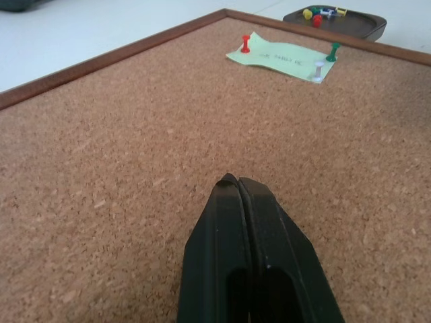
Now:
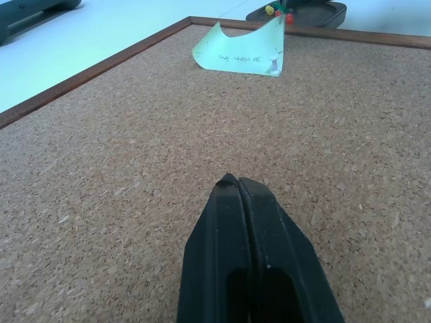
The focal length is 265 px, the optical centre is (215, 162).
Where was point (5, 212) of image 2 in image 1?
[36, 188]
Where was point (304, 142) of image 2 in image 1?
[351, 155]
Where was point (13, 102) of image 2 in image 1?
[38, 72]
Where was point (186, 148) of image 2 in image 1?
[228, 145]
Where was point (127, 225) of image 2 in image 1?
[168, 219]
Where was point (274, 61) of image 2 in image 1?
[318, 68]
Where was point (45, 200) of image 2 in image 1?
[79, 180]
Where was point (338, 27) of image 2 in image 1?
[378, 41]
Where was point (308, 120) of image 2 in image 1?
[353, 133]
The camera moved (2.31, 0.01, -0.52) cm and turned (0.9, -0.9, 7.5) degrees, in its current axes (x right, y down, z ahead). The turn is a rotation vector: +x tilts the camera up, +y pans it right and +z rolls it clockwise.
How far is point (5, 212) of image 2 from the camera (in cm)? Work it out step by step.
Same point in image 1: (36, 188)
Lens distortion: too large to triangulate
Depth ≈ 12.3 cm
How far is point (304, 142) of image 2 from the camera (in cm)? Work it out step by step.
Same point in image 1: (351, 155)
Lens distortion: small
Without the rotation = (351, 155) rotated by (-0.9, 0.9, -7.5) degrees = (354, 141)
Parallax in x = 354 - 304 = 50 px
Pixels from centre = 354 - 215 = 139 px
Depth = (focal length × move right - pixels from centre × move ahead) / parallax = (265 × 2.31 - 139 × (-0.52)) / 50 = (612.15 - (-72.28)) / 50 = 684.43 / 50 = 13.7 cm
